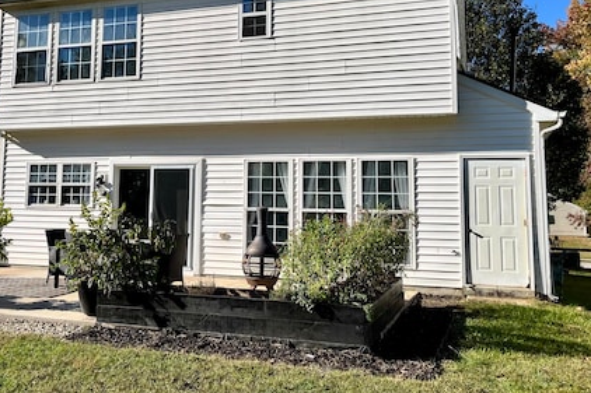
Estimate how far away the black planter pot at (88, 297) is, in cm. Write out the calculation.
Edge pixels: (86, 282), (86, 315)
Real size: about 36.2 cm
Size in the image = 315 - 282 = 33 px
Focal length: about 580 px
Distance = focal length * real size / size in the image = 580 * 36.2 / 33 = 636.2 cm
